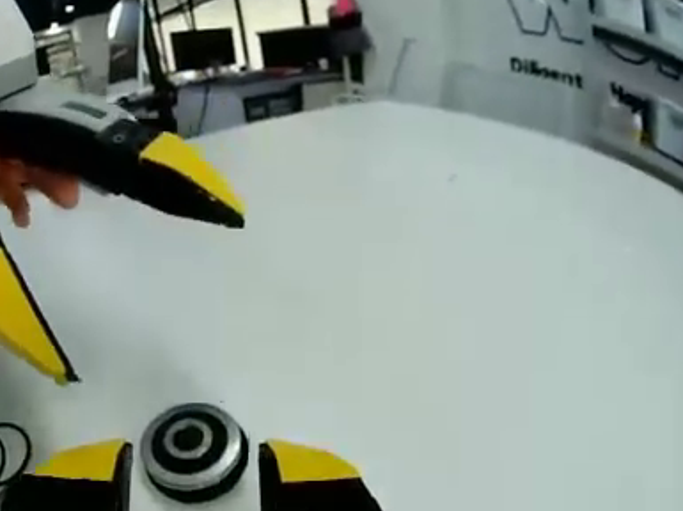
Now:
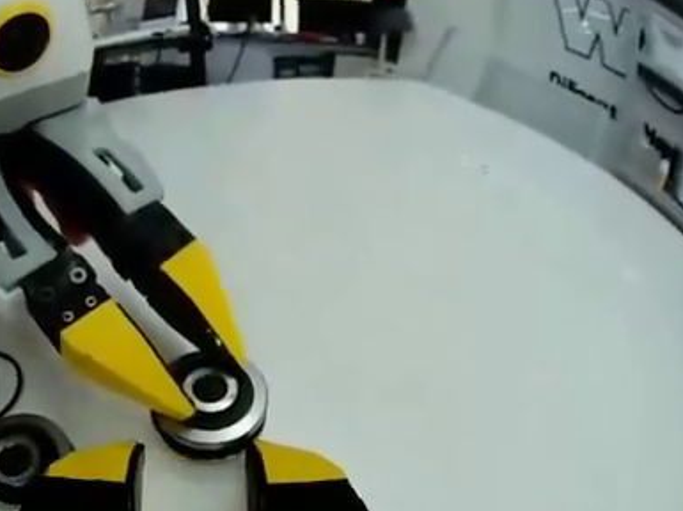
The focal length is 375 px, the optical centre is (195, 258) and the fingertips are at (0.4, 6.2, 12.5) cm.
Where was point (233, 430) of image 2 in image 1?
[212, 471]
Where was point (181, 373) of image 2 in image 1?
[163, 426]
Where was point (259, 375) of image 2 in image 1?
[235, 421]
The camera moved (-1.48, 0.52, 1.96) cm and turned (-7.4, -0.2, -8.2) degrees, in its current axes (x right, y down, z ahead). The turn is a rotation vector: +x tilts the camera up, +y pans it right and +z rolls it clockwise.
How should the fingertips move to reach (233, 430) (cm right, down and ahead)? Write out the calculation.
Same point in image 1: (212, 471)
Lens distortion: too large to triangulate
Estimated depth ≈ 11.6 cm
Right of the camera ≈ 1.3 cm
Down from the camera ≈ 5.8 cm
From the fingertips = (right, down, depth) - fingertips = (1.3, 5.8, 11.6) - (0.4, 6.2, 12.5) = (0.9, -0.4, -0.9) cm
Would closing now pinch that exact spot? yes
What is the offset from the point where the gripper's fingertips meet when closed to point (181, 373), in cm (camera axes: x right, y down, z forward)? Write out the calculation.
Same point in image 1: (163, 426)
Lens distortion: too large to triangulate
Estimated depth ≈ 13.3 cm
Right of the camera = (x - centre x) × depth / focal length = (181 - 195) × 13.3 / 375 = -0.5 cm
Down from the camera = (y - centre y) × depth / focal length = (373 - 258) × 13.3 / 375 = 4.1 cm
From the fingertips = (right, down, depth) - fingertips = (-0.5, 4.1, 13.3) - (0.4, 6.2, 12.5) = (-0.9, -2.1, 0.8) cm
Would closing now pinch that exact spot? no
